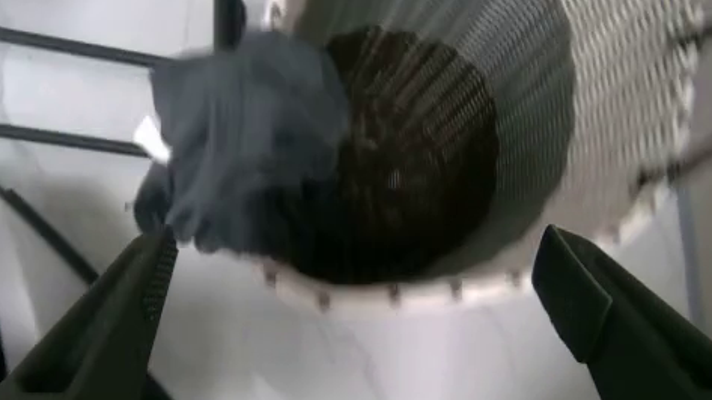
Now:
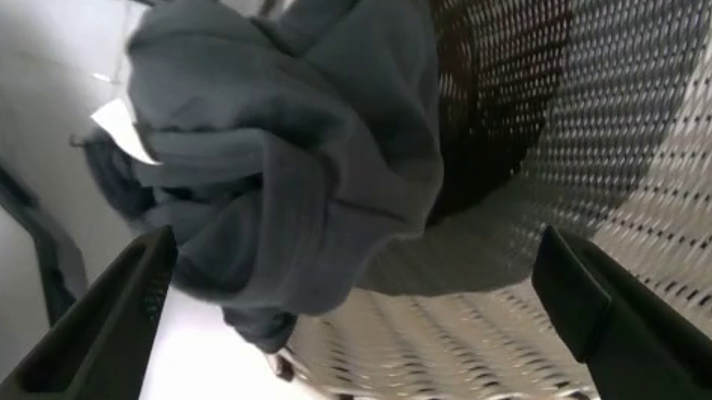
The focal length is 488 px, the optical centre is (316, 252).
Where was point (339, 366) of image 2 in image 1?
[319, 298]
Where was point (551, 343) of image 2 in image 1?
[495, 275]
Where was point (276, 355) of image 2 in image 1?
[264, 275]
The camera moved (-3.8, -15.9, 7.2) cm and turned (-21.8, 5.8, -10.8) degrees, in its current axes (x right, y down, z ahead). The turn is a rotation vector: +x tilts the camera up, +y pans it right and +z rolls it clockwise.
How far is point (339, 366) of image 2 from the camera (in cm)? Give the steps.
Same point in image 1: (319, 298)
Lens distortion: small
Without the rotation = (319, 298) rotated by (21.8, -5.8, 10.8) degrees = (277, 104)
Parallax in y = 104 - 366 = -262 px
Pixels from centre = 104 - 252 = -148 px
Depth = (focal length * move down - pixels from centre * move ahead) / parallax = (488 * (-15.9) - (-148) * 7.2) / (-262) = (-7759.2 - (-1065.6)) / (-262) = -6693.6 / (-262) = 25.5 cm
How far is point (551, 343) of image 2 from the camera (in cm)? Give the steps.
Same point in image 1: (495, 275)
Lens distortion: small
Without the rotation = (495, 275) rotated by (21.8, -5.8, 10.8) degrees = (457, 116)
Parallax in y = 116 - 343 = -227 px
Pixels from centre = 116 - 252 = -136 px
Depth = (focal length * move down - pixels from centre * move ahead) / parallax = (488 * (-15.9) - (-136) * 7.2) / (-227) = (-7759.2 - (-979.2)) / (-227) = -6780 / (-227) = 29.9 cm
